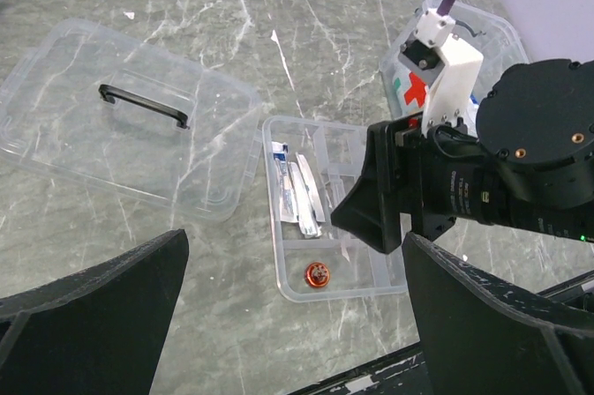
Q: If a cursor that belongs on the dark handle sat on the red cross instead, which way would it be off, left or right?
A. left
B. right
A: B.
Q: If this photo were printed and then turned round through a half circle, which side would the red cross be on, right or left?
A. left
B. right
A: A.
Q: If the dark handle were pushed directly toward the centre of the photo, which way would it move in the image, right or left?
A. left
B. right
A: B.
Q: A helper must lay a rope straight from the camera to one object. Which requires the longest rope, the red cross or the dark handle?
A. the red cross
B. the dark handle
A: A.
